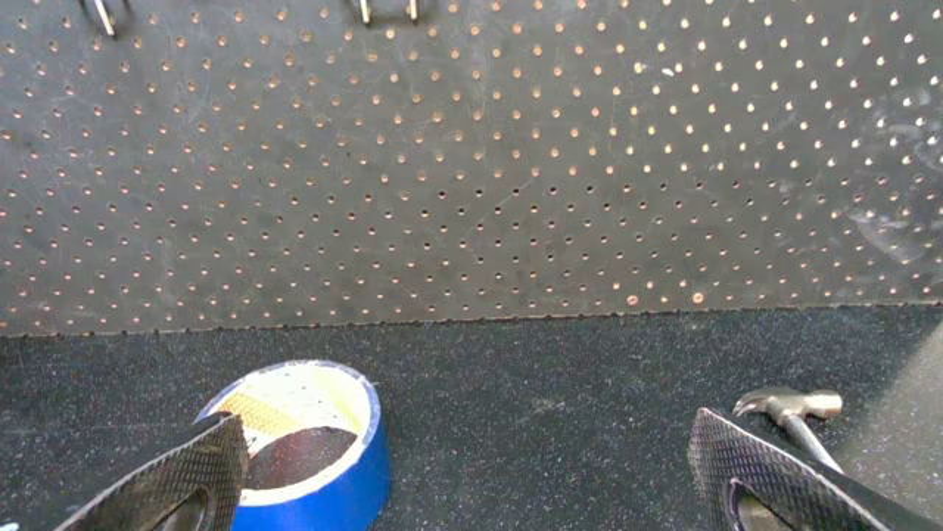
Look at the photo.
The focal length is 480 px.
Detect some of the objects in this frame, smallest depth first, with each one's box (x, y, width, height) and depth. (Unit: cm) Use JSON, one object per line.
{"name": "blue tape roll", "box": [197, 360, 195, 171], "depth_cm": 21.6}
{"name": "metal claw hammer", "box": [734, 386, 109, 87], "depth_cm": 27.5}

